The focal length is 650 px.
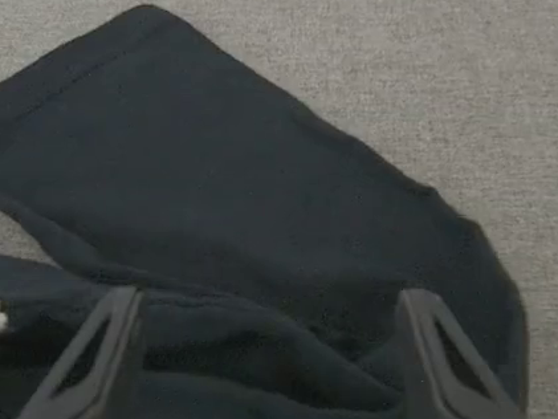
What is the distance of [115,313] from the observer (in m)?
0.098

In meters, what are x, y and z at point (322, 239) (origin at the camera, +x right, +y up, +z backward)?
(0.012, -0.009, -0.195)

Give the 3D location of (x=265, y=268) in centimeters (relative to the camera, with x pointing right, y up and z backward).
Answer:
(-0.4, -1.7, -18.7)

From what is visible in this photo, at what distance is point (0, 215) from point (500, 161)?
0.535 ft

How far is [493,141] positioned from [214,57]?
0.105 metres

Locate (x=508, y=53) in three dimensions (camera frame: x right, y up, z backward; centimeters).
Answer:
(8.4, 5.8, -24.6)

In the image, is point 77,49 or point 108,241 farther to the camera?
point 77,49

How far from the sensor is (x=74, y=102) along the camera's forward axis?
0.770 ft

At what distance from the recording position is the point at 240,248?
0.635ft

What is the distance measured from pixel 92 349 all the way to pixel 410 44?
0.193 metres

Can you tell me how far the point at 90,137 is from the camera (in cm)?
22.5

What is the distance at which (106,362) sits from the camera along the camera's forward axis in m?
0.089

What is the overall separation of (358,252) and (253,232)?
0.032 meters

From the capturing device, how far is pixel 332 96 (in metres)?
0.235

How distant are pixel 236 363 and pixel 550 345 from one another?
0.287ft

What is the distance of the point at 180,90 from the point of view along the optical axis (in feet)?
0.774

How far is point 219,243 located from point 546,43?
0.490 feet

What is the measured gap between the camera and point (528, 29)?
253mm

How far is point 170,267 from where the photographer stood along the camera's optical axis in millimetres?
194
